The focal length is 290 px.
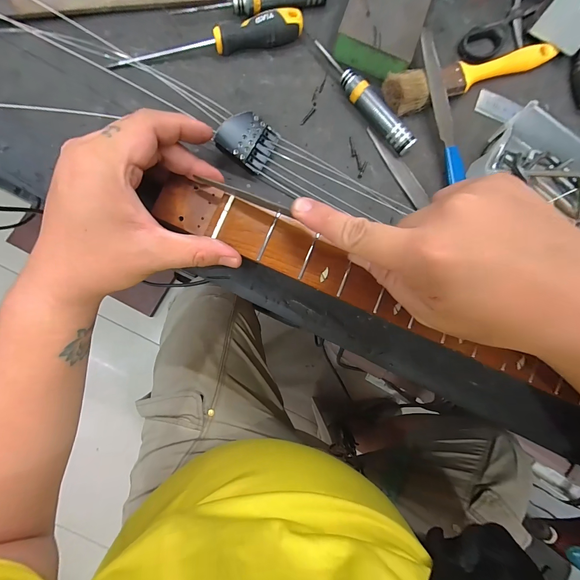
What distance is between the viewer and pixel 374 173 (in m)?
0.275

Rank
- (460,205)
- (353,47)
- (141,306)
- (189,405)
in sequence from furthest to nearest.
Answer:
(141,306) > (189,405) > (353,47) > (460,205)

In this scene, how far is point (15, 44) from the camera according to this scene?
0.762ft

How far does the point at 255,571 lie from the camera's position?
18.8 centimetres

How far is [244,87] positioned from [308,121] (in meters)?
0.065

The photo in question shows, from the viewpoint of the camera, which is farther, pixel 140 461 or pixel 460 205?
pixel 140 461

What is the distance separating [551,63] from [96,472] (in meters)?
1.299

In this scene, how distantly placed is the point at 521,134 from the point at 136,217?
1.172ft

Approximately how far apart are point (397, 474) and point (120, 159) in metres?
0.544

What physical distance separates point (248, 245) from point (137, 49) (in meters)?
0.205

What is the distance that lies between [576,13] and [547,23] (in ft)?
0.068

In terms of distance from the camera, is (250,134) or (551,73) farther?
(551,73)

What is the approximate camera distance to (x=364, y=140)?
0.276 meters

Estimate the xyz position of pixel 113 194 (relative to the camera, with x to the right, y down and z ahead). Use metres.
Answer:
(-0.107, -0.058, 0.170)

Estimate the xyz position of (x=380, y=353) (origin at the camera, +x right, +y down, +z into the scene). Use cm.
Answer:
(7.9, 5.7, 26.3)

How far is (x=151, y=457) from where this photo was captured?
39.4 cm

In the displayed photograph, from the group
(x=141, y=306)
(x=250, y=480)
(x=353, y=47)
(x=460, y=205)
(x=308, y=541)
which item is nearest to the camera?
(x=460, y=205)

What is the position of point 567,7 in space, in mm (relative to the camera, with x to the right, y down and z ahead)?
(251, -257, 281)

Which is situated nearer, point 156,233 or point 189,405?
point 156,233

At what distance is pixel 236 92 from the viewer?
262mm

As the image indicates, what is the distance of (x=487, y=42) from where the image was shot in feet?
0.988

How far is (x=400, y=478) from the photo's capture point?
18.15 inches

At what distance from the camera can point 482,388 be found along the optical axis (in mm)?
268
